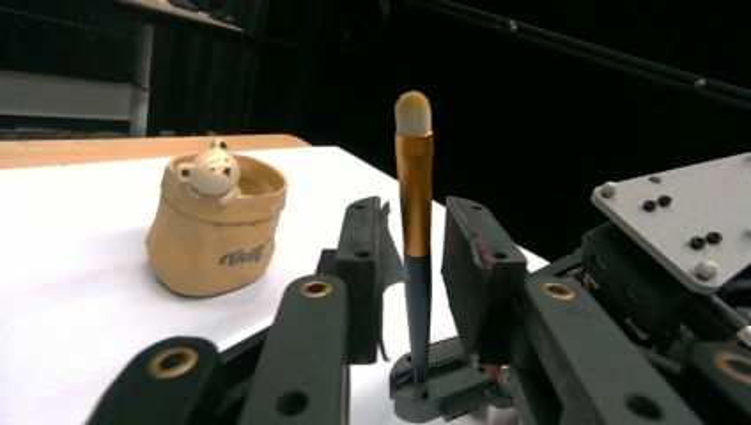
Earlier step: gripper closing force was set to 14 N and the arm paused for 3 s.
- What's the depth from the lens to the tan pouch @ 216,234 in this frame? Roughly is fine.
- Roughly 236 mm
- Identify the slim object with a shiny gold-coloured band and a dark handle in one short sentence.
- It is a small brush, like a makeup brush.
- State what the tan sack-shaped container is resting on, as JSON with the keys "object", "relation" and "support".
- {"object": "tan sack-shaped container", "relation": "on", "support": "white tabletop"}
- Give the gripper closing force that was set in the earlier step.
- 14 N
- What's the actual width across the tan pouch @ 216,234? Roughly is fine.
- Roughly 76 mm
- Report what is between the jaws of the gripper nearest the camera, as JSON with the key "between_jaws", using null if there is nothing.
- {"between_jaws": "brush"}
